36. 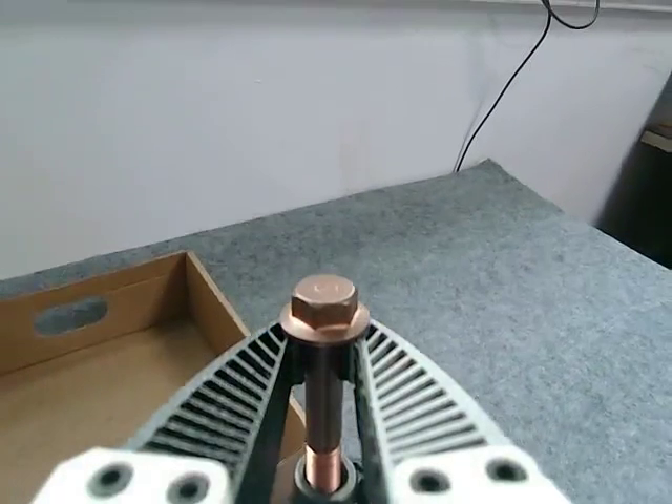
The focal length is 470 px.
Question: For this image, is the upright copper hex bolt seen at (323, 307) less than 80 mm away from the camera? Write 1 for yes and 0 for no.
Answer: 0

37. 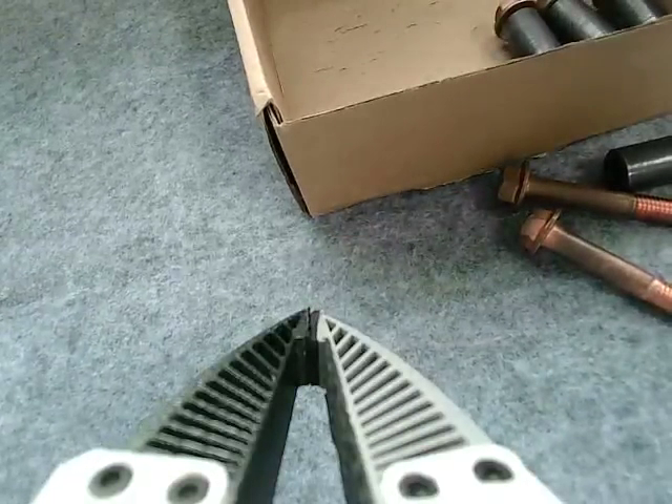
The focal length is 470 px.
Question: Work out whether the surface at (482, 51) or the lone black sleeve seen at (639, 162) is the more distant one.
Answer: the surface at (482, 51)

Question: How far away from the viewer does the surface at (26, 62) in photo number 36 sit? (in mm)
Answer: 350 mm

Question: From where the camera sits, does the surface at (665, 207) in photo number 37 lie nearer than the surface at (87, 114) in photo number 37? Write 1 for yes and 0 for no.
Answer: 1

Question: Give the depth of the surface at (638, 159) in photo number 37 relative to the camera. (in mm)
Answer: 171 mm

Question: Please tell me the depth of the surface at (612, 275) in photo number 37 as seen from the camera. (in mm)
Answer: 159 mm

